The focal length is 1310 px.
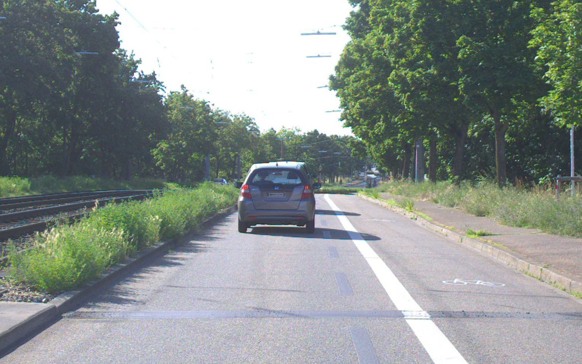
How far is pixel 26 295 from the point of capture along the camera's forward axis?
44.3ft

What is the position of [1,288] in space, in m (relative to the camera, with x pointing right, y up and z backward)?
(-3.08, -1.12, -14.03)

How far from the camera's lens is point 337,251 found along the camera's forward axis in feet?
73.0

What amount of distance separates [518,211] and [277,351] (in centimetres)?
2186

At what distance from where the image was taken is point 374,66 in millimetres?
55765

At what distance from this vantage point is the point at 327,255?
21.1 meters

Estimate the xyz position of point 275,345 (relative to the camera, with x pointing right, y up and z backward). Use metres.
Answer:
(-0.13, -1.32, -10.71)

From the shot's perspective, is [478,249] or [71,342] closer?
[71,342]

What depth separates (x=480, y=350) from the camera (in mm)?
10597

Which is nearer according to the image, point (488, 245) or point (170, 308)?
point (170, 308)

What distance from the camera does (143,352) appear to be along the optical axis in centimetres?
1025

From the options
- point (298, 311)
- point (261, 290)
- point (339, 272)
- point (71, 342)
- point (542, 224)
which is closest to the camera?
point (71, 342)

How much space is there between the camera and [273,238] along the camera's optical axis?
2586 centimetres

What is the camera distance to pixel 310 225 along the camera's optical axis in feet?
90.7

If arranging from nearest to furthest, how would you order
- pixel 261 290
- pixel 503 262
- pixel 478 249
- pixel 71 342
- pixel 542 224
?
pixel 71 342 → pixel 261 290 → pixel 503 262 → pixel 478 249 → pixel 542 224

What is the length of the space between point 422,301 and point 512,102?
27264mm

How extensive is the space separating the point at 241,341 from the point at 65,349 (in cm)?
146

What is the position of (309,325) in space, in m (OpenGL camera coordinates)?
(0.17, -1.31, -12.03)

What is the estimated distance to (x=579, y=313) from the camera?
13.6 m

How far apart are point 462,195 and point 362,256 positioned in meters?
25.9

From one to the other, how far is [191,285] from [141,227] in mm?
3909

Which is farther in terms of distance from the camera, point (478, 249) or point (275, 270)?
point (478, 249)

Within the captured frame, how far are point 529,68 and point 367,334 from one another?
95.5ft
